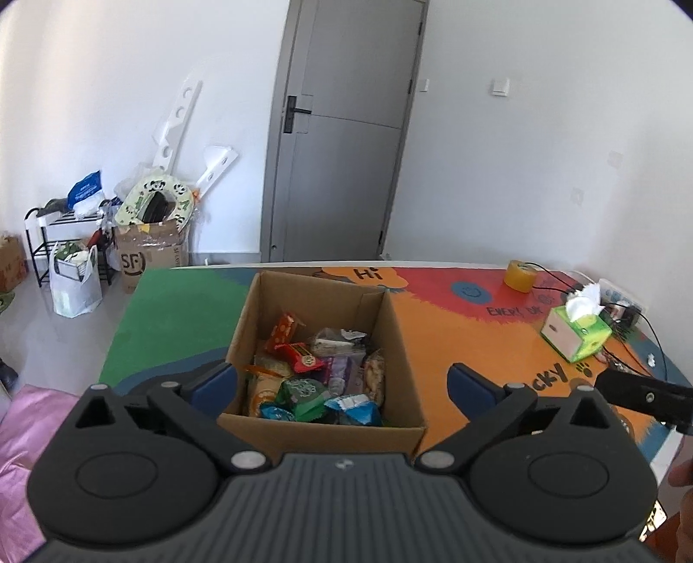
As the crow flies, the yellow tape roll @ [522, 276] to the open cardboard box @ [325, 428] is 25.4 inches.
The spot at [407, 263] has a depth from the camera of 27.8 inches.
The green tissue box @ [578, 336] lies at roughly 17.1 inches from the camera.
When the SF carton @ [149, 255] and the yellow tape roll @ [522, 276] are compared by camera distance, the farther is the SF carton.
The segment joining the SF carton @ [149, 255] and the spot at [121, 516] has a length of 70.0 inches.
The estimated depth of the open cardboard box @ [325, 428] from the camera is 7.9 inches.
